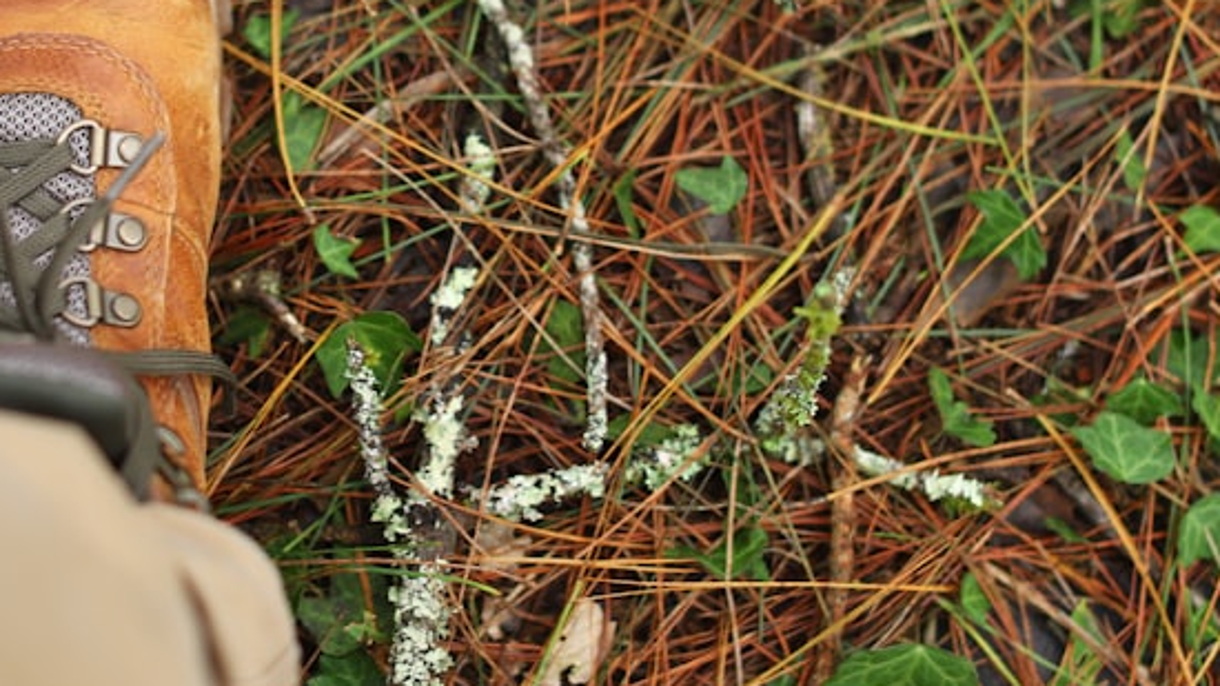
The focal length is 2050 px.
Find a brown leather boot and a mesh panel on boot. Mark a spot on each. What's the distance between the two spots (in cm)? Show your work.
Brown leather boot: pixel (18, 120), depth ~ 54.9 cm
Mesh panel on boot: pixel (63, 187), depth ~ 54.6 cm
Difference in the image plane ~ 2.2 cm
Depth difference = 54.9 - 54.6 = 0.3 cm
Straight-line distance = sqrt(difference in the image plane**2 + depth difference**2) = sqrt(2.2**2 + 0.3**2) = 2.2 cm
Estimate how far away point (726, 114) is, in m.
0.59
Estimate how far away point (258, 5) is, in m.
0.59
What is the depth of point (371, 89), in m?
0.58
